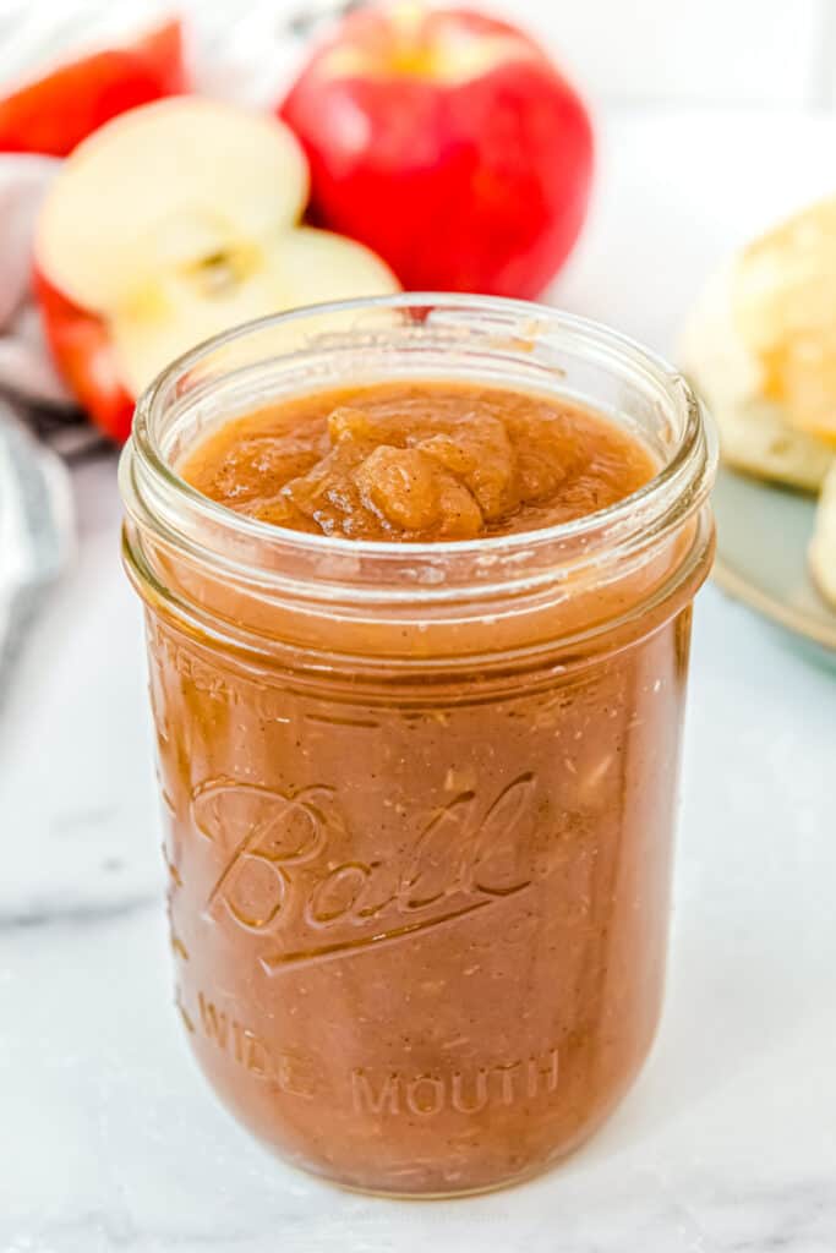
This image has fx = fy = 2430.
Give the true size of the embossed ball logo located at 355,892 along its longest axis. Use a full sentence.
The real-world length of the embossed ball logo located at 355,892 comes to approximately 49 millimeters.
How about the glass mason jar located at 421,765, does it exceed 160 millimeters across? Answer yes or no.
no
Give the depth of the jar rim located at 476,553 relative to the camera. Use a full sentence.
From the lens, the jar rim located at 476,553 is about 328 millimeters away.
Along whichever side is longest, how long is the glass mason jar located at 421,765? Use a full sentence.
End to end, the glass mason jar located at 421,765 spans about 131 millimeters.
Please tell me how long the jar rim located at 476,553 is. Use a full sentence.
The estimate for the length of the jar rim located at 476,553 is 84 millimeters.
